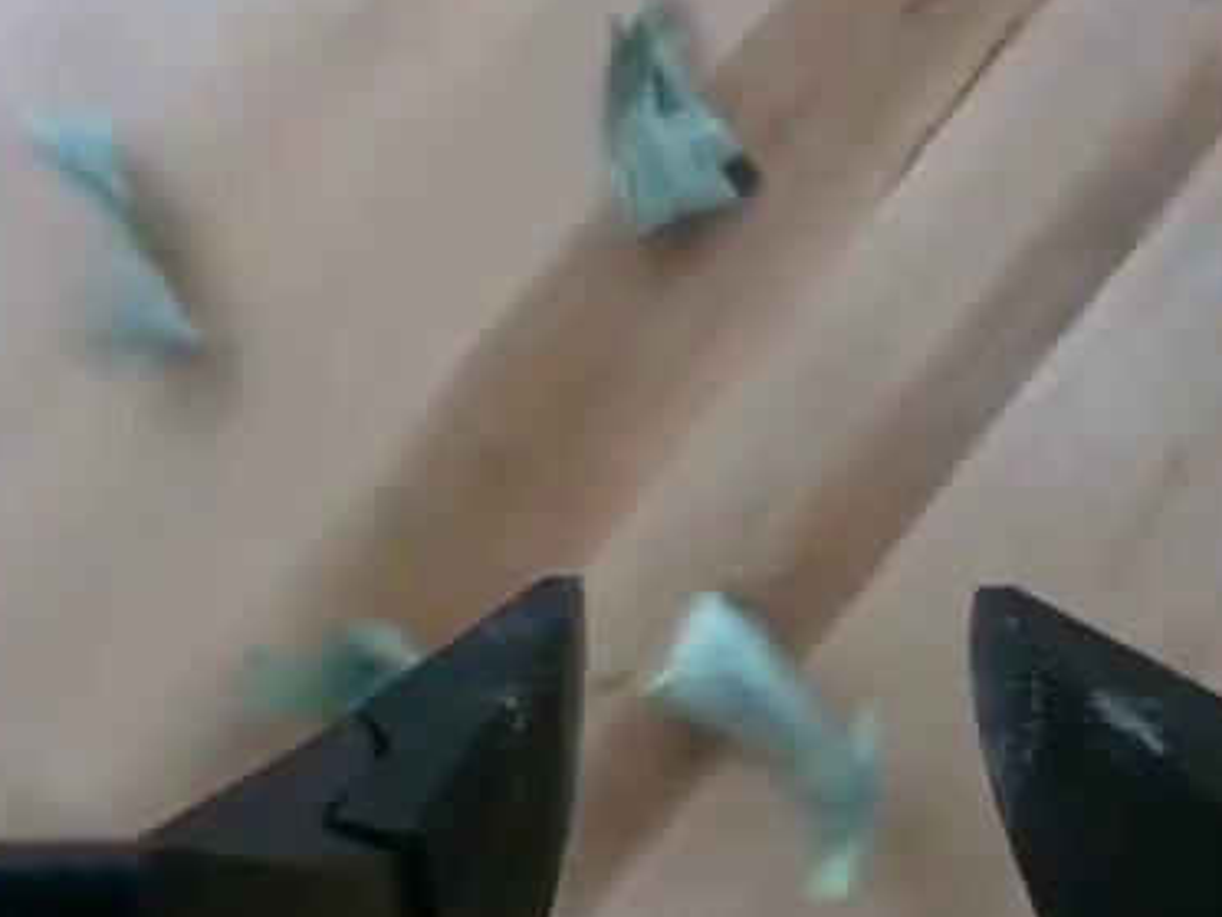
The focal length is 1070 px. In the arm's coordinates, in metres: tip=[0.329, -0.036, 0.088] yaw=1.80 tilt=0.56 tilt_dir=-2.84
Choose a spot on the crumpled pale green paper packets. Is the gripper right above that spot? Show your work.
Crumpled pale green paper packets: pixel (773, 724)
Spot straight below the gripper: (778, 664)
Offset right in the image ≈ -0.002 m
Offset up in the image ≈ -0.011 m
Image right, in the arm's axes = (cos(yaw), sin(yaw)) = (cos(1.80), sin(1.80)) = (-0.227, 0.974)
Image up, in the arm's axes = (-sin(yaw), cos(yaw)) = (-0.974, -0.227)
Move = offset right · image right + offset up · image up = -0.002 · (-0.227, 0.974) + (-0.011) · (-0.974, -0.227) = (0.011, 0.001) m
Target = tip + move = (0.329, -0.036) + (0.011, 0.001) = (0.340, -0.035) m
Length of the move = √(0.011² + 0.001²) = 0.011 m
Lined up (within 0.02 m)? 0.011 < 0.02, so yes
